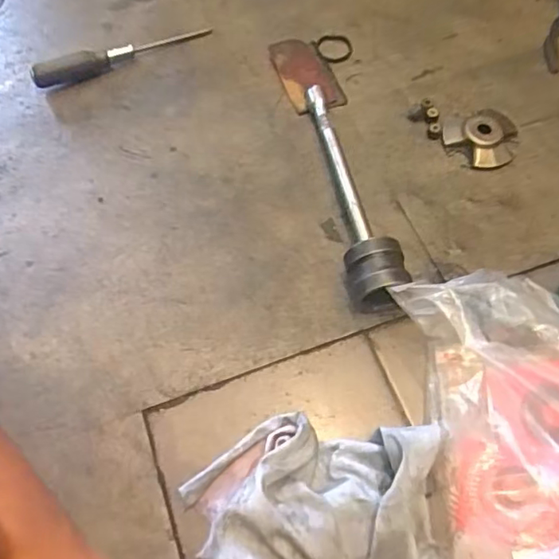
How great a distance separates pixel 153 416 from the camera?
18.96 inches

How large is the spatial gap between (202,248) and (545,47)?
453mm

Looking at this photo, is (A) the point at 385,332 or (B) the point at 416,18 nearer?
(A) the point at 385,332

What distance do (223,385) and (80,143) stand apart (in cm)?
32.2

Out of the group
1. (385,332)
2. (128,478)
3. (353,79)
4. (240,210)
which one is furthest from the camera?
(353,79)

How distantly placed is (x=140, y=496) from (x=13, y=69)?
20.25 inches

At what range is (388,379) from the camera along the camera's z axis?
0.488 metres

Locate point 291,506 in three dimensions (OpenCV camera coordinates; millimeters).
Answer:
(9, 159, 399)

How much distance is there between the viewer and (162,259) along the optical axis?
0.545 meters

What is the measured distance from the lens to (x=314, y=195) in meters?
0.565

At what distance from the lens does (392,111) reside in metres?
0.617

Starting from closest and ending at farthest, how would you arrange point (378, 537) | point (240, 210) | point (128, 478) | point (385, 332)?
point (378, 537), point (128, 478), point (385, 332), point (240, 210)

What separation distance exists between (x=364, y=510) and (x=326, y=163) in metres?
0.329

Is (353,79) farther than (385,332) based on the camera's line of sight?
Yes

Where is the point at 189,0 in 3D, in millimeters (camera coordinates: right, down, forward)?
(-111, -344, 701)

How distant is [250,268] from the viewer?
53.8 cm

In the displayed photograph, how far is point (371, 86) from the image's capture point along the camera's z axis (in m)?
0.632

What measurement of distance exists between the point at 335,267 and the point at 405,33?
31.6cm

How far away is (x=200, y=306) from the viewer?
0.523 metres

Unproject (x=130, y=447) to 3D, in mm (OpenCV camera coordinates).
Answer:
(-122, 138, 466)

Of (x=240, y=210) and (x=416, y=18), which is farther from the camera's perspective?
(x=416, y=18)

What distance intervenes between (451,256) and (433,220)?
0.039m

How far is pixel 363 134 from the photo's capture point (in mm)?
611
